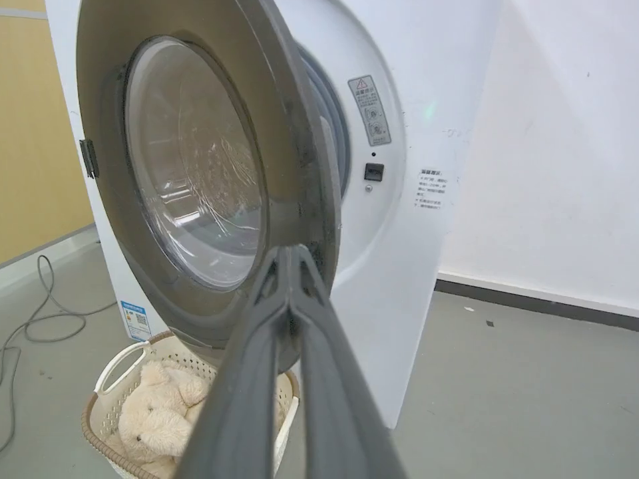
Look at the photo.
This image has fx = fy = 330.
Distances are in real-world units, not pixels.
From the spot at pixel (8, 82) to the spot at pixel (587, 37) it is 145.4 centimeters.
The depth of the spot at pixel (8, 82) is 82.1 centimeters.
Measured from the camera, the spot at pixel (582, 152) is 78.2 centimeters away.
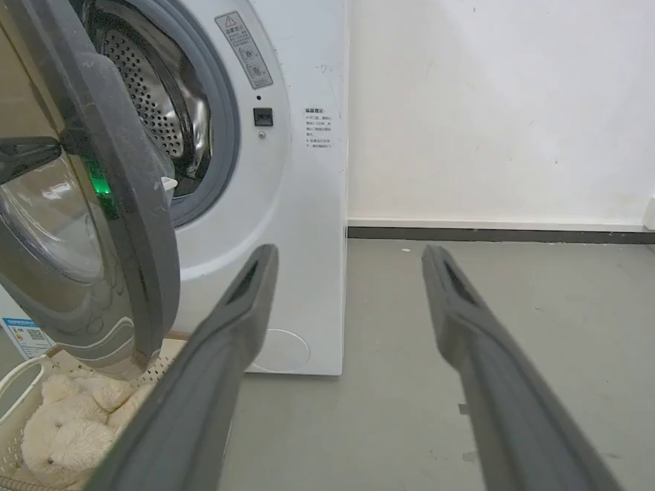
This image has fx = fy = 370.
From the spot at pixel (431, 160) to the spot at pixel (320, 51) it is 64.2 centimeters.
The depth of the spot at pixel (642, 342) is 73.3 centimeters.
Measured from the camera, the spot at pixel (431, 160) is 95.4 centimeters away.
